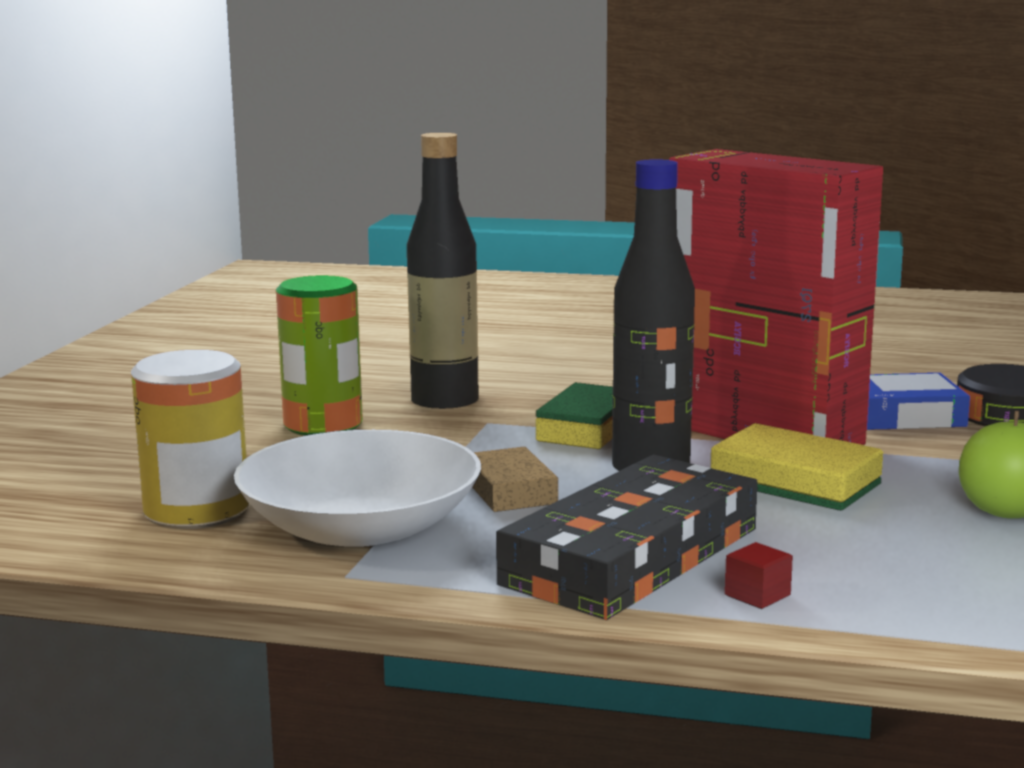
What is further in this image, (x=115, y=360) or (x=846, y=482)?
(x=115, y=360)

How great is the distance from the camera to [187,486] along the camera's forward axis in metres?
1.01

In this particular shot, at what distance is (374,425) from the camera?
1238 mm

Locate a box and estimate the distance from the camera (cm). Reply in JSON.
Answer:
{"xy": [625, 535], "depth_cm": 90.5}

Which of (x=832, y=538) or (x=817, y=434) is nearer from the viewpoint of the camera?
(x=832, y=538)

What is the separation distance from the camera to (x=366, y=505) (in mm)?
1049

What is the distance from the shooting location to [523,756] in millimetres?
2362

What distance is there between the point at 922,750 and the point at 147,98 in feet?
5.15

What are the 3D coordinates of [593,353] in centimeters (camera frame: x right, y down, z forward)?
(7.9, -3.0, 144.7)

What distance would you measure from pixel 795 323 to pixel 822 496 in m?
0.15

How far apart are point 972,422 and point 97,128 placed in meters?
0.91

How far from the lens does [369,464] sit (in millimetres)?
1082

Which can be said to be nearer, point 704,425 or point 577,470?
point 577,470

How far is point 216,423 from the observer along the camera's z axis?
100.5 cm

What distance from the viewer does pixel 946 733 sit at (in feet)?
7.93

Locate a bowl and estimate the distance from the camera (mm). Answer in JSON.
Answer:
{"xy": [358, 484], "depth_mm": 1073}

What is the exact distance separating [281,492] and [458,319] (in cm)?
28.1

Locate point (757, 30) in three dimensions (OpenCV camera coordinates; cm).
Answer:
(94.0, -135.4, 568.3)

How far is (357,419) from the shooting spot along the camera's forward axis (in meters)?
1.22
